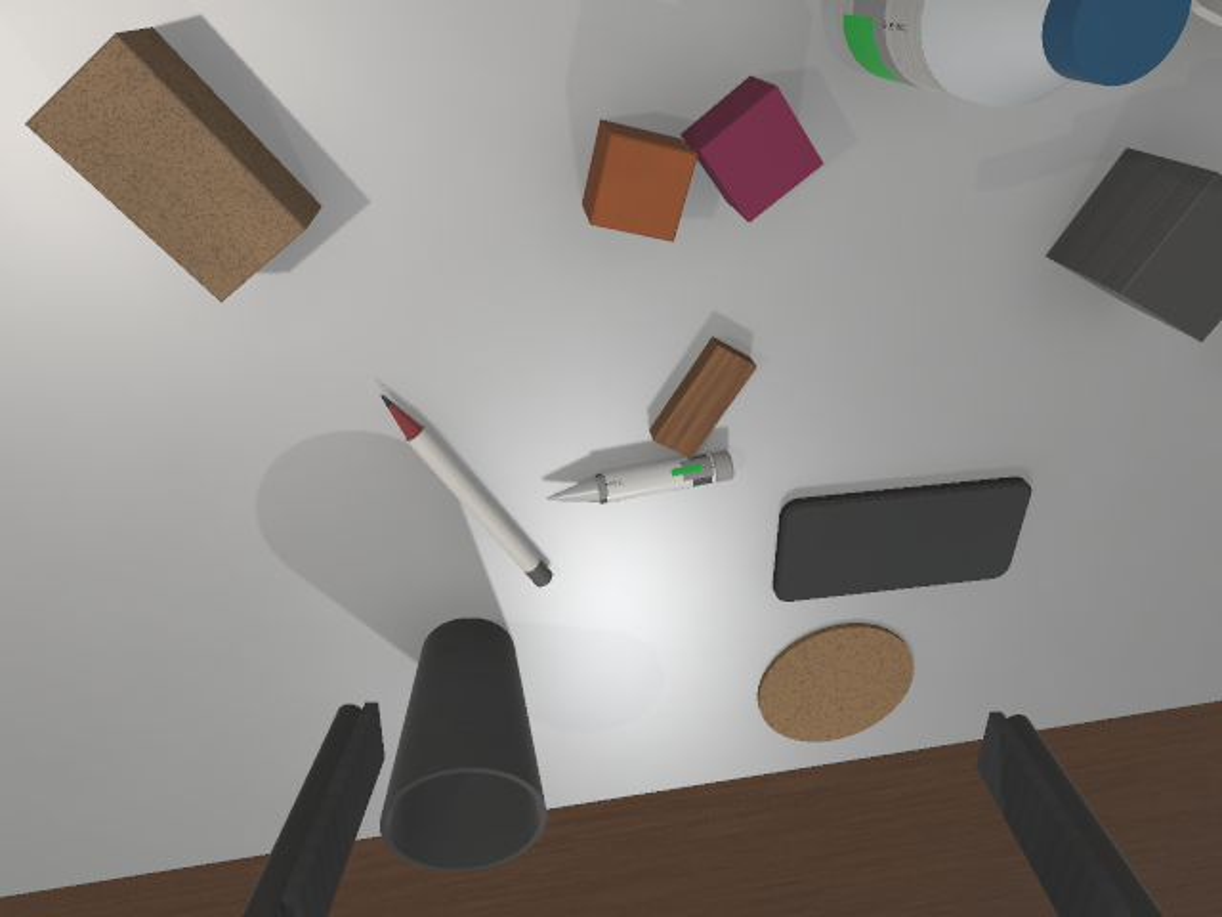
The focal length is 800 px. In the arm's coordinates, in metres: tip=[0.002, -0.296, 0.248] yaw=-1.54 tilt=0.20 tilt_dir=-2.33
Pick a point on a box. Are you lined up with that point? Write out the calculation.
Box: pixel (174, 161)
Going straight down, the gripper lands at: (546, 210)
Offset right in the picture ≈ -0.132 m
Offset up in the picture ≈ 0.029 m
Picture right, in the arm's axes = (cos(yaw), sin(yaw)) = (cos(-1.54), sin(-1.54)) = (0.031, -1.000)
Picture up, in the arm's axes = (-sin(yaw), cos(yaw)) = (1.000, 0.031)
Move = offset right × picture right + offset up × picture up = -0.132 × (0.031, -1.000) + 0.029 × (1.000, 0.031) = (0.025, 0.133) m
Goal = tip + move = (0.002, -0.296) + (0.025, 0.133) = (0.027, -0.163) m
Distance to move = √(0.025² + 0.133²) = 0.135 m
Lined up (within 0.02 m)? 0.135 ≥ 0.02, so no
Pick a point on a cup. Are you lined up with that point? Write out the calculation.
Cup: pixel (464, 734)
Going straight down, the gripper lands at: (546, 210)
Offset right in the picture ≈ -0.050 m
Offset up in the picture ≈ -0.216 m
Picture right, in the arm's axes = (cos(yaw), sin(yaw)) = (cos(-1.54), sin(-1.54)) = (0.031, -1.000)
Picture up, in the arm's axes = (-sin(yaw), cos(yaw)) = (1.000, 0.031)
Move = offset right × picture right + offset up × picture up = -0.050 × (0.031, -1.000) + (-0.216) × (1.000, 0.031) = (-0.218, 0.043) m
Goal = tip + move = (0.002, -0.296) + (-0.218, 0.043) = (-0.216, -0.253) m
Distance to move = √((-0.218)² + 0.043²) = 0.222 m
Lined up (within 0.02 m)? 0.222 ≥ 0.02, so no
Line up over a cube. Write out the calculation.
Cube: pixel (753, 148)
Going straight down, the gripper lands at: (546, 210)
Offset right in the picture ≈ 0.078 m
Offset up in the picture ≈ 0.031 m
Picture right, in the arm's axes = (cos(yaw), sin(yaw)) = (cos(-1.54), sin(-1.54)) = (0.031, -1.000)
Picture up, in the arm's axes = (-sin(yaw), cos(yaw)) = (1.000, 0.031)
Move = offset right × picture right + offset up × picture up = 0.078 × (0.031, -1.000) + 0.031 × (1.000, 0.031) = (0.033, -0.077) m
Goal = tip + move = (0.002, -0.296) + (0.033, -0.077) = (0.035, -0.373) m
Distance to move = √(0.033² + (-0.077)²) = 0.084 m
Already lined up (within 0.02 m)? 0.084 ≥ 0.02, so no
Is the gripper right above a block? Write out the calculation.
Block: pixel (638, 180)
Going straight down, the gripper lands at: (546, 210)
Offset right in the picture ≈ 0.034 m
Offset up in the picture ≈ 0.019 m
Picture right, in the arm's axes = (cos(yaw), sin(yaw)) = (cos(-1.54), sin(-1.54)) = (0.031, -1.000)
Picture up, in the arm's axes = (-sin(yaw), cos(yaw)) = (1.000, 0.031)
Move = offset right × picture right + offset up × picture up = 0.034 × (0.031, -1.000) + 0.019 × (1.000, 0.031) = (0.020, -0.033) m
Goal = tip + move = (0.002, -0.296) + (0.020, -0.033) = (0.022, -0.329) m
Distance to move = √(0.020² + (-0.033)²) = 0.039 m
Lined up (within 0.02 m)? 0.039 ≥ 0.02, so no
